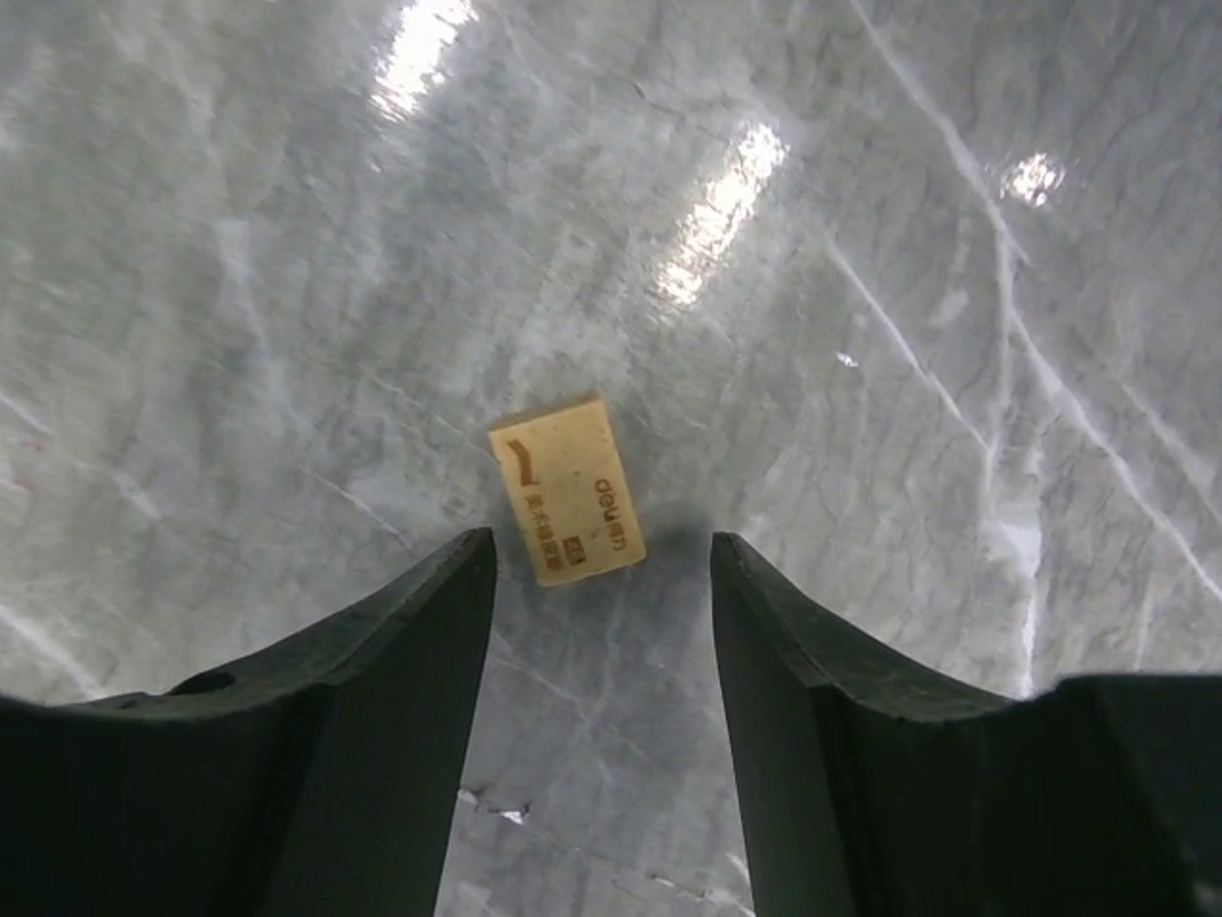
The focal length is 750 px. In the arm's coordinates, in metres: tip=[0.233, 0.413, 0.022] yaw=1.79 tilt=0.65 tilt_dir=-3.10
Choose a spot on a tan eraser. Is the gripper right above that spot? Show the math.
Tan eraser: pixel (568, 491)
Spot straight below the gripper: (598, 547)
Error right in the image ≈ -0.006 m
Error up in the image ≈ 0.014 m
Image right, in the arm's axes = (cos(yaw), sin(yaw)) = (cos(1.79), sin(1.79)) = (-0.217, 0.976)
Image up, in the arm's axes = (-sin(yaw), cos(yaw)) = (-0.976, -0.217)
Move = error right × image right + error up × image up = -0.006 × (-0.217, 0.976) + 0.014 × (-0.976, -0.217) = (-0.012, -0.009) m
Goal = tip + move = (0.233, 0.413) + (-0.012, -0.009) = (0.221, 0.404) m
Distance to move = √((-0.012)² + (-0.009)²) = 0.015 m
Lined up (within 0.02 m)? 0.015 < 0.02, so yes
